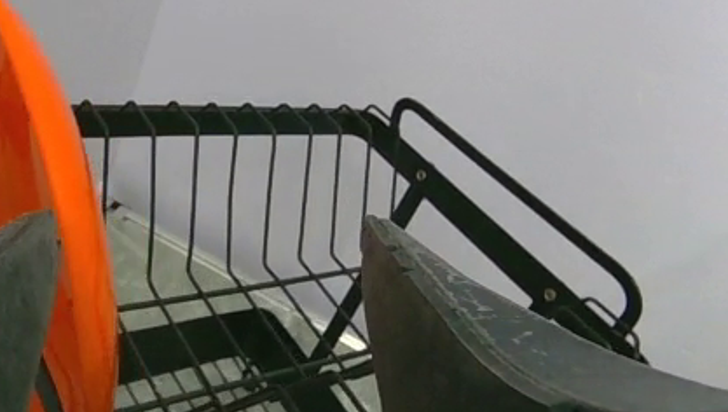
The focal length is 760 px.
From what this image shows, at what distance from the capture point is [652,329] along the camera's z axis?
2.179ft

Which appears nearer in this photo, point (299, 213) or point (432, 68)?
point (432, 68)

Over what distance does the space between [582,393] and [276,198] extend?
626 mm

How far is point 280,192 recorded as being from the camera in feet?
2.255

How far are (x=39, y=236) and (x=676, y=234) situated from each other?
574 millimetres

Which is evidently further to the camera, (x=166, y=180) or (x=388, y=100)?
(x=166, y=180)

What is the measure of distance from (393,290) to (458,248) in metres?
0.522

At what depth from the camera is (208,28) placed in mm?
626

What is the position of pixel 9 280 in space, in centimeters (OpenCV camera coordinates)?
(-5.6, 1.2, 11.3)

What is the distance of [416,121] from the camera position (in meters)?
0.625

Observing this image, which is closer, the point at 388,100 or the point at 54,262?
the point at 54,262

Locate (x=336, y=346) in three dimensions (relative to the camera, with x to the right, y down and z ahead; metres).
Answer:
(-0.021, 0.091, 0.507)

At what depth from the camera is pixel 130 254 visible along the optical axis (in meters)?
0.639

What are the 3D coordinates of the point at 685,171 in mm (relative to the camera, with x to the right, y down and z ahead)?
(233, -27, 602)

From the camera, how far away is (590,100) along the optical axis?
0.592 m

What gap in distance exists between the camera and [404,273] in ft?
0.383

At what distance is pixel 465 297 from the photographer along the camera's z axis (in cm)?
10.3

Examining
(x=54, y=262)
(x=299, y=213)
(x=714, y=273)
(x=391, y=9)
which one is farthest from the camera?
(x=299, y=213)

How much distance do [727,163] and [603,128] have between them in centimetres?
8.7

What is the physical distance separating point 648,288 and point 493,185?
145 mm

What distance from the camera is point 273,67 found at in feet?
2.069

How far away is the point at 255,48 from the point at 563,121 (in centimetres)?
25.1

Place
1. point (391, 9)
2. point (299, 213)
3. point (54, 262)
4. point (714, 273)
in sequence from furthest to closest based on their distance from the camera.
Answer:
1. point (299, 213)
2. point (714, 273)
3. point (391, 9)
4. point (54, 262)
